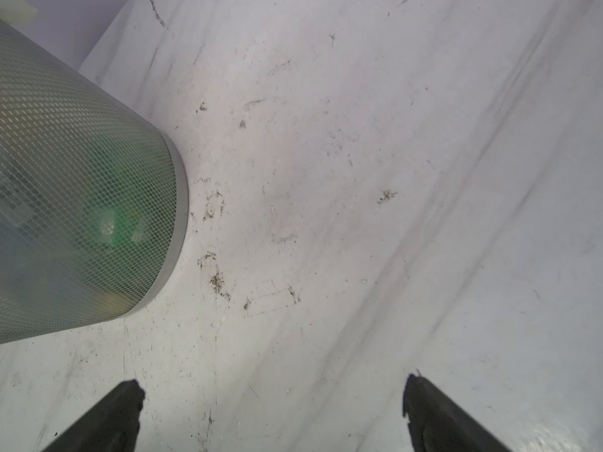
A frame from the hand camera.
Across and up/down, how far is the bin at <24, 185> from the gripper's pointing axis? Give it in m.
0.143 m left / 0.039 m up

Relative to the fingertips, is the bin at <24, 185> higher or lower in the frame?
higher

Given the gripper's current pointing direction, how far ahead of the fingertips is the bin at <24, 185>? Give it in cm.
about 9.3 cm

